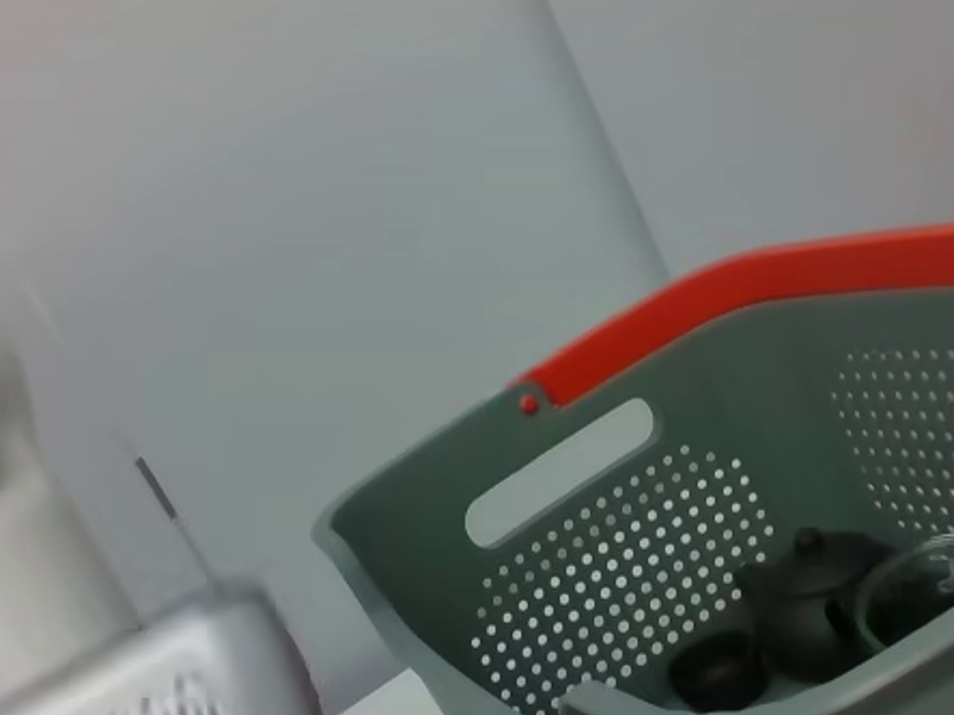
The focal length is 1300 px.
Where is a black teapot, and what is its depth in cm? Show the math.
Position in the image: (800, 595)
Edges: (786, 672), (822, 530)
Size in the image = √((822 − 786)² + (672 − 530)²) = 146 px
Physical size ≈ 6.9 cm
Depth = focal length × physical size ÷ size in the image = 1300 × 6.9 ÷ 146 = 61.4 cm
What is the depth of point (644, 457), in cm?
62.0
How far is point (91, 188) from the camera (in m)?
0.762
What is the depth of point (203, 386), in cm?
80.8
